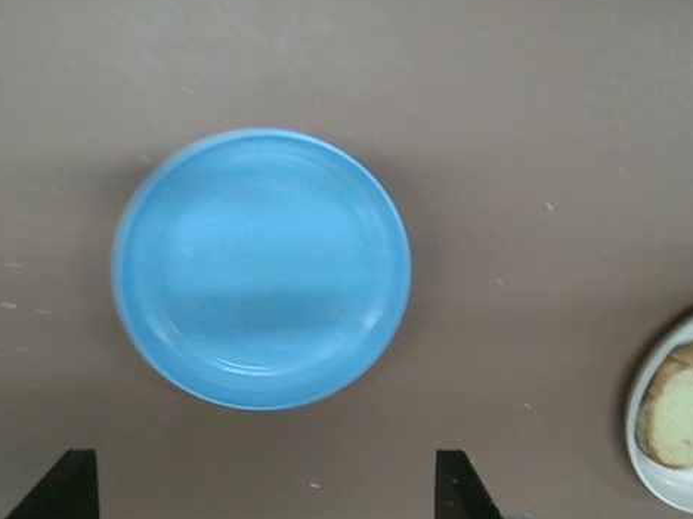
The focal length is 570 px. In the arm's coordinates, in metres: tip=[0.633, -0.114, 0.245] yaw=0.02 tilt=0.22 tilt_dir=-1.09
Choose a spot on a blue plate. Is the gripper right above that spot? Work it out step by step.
Blue plate: at (262, 263)
Where the gripper would land: (254, 236)
Error right in the image ≈ 0.005 m
Error up in the image ≈ -0.020 m
Image right, in the arm's axes = (cos(yaw), sin(yaw)) = (cos(0.02), sin(0.02)) = (1.000, 0.020)
Image up, in the arm's axes = (-sin(yaw), cos(yaw)) = (-0.020, 1.000)
Move = error right × image right + error up × image up = 0.005 × (1.000, 0.020) + (-0.020) × (-0.020, 1.000) = (0.005, -0.020) m
Target = tip + move = (0.633, -0.114) + (0.005, -0.020) = (0.638, -0.134) m
Distance to move = √(0.005² + (-0.020)²) = 0.021 m
Lined up (within 0.02 m)? 0.021 ≥ 0.02, so no
